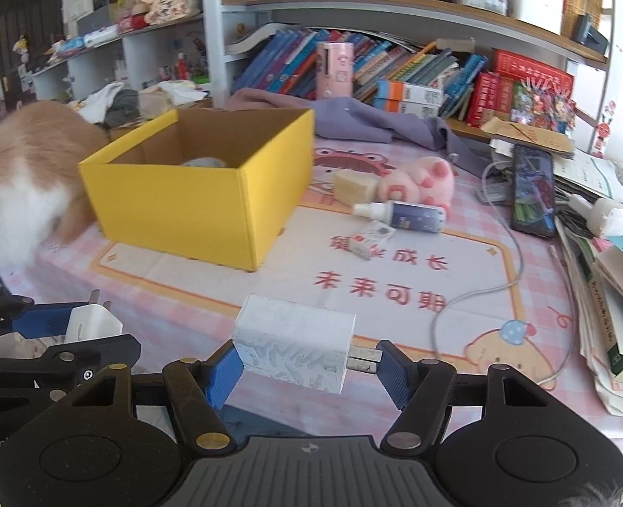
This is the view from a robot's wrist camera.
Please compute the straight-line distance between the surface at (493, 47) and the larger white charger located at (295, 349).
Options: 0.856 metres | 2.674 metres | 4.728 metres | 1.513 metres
0.856 metres
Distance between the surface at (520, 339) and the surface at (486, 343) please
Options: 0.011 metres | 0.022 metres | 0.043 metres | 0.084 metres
0.043 metres
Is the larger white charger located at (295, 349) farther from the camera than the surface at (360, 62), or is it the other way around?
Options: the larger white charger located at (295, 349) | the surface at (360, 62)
the surface at (360, 62)
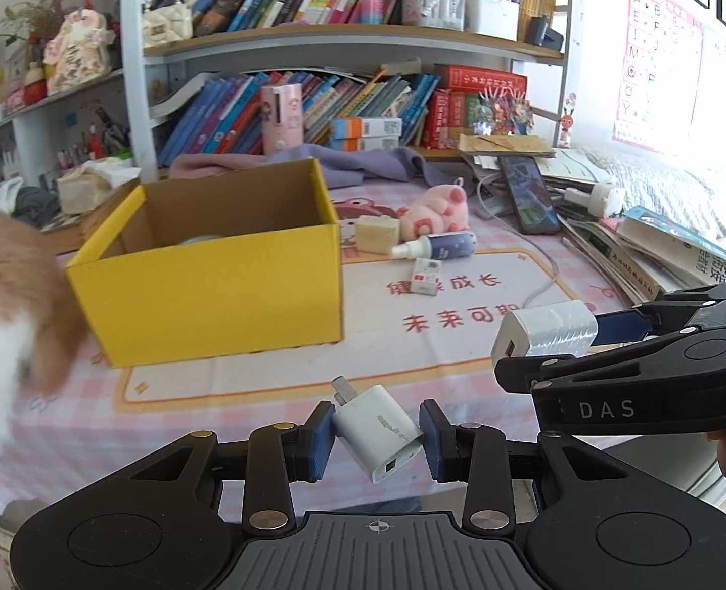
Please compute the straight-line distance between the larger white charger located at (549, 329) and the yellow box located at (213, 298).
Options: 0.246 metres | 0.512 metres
0.246 metres
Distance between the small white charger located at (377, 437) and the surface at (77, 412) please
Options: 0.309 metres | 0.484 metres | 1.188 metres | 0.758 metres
0.309 metres
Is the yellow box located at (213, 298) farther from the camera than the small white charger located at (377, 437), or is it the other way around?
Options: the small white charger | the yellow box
the yellow box
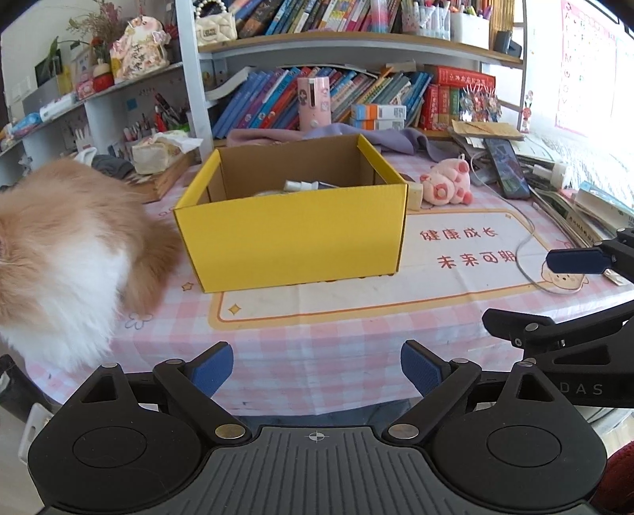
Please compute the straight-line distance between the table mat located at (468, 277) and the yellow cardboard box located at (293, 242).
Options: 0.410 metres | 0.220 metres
0.220 metres
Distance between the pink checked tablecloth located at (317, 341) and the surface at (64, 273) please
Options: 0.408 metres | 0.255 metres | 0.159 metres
0.255 metres
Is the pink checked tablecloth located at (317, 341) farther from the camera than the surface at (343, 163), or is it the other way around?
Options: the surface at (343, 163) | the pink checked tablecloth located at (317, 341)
the surface at (343, 163)
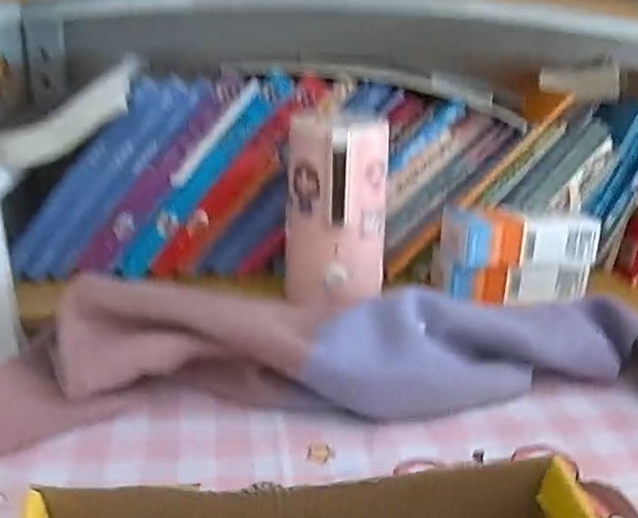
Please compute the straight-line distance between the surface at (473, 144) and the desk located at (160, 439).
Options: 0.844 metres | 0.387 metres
0.387 metres
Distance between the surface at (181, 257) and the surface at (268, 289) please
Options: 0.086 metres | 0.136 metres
0.086 metres
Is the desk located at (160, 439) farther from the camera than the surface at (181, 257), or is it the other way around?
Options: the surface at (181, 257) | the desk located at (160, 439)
the surface at (181, 257)
